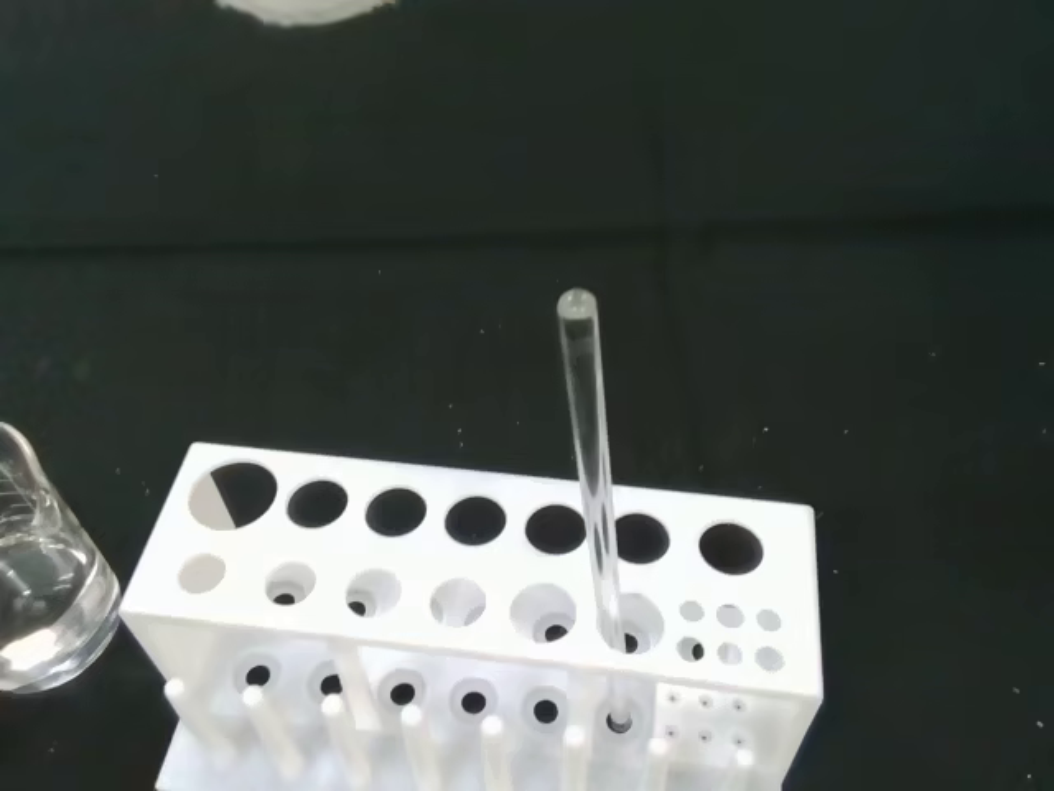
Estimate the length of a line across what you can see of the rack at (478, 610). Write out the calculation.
Actual size ≈ 22.6 cm
Edges: (122, 617), (819, 617)
Size in the image = 819 − 122 = 697 px
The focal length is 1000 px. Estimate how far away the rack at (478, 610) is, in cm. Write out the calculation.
Distance from the camera = focal length × actual size ÷ size in the image = 1000 × 22.6 ÷ 697 = 32.4 cm
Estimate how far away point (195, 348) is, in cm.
52.2
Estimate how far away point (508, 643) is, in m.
0.319
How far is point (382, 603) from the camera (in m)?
0.340
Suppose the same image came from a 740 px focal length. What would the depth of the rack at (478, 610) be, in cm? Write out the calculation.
Distance from the camera = focal length × actual size ÷ size in the image = 740 × 22.6 ÷ 697 = 24.0 cm
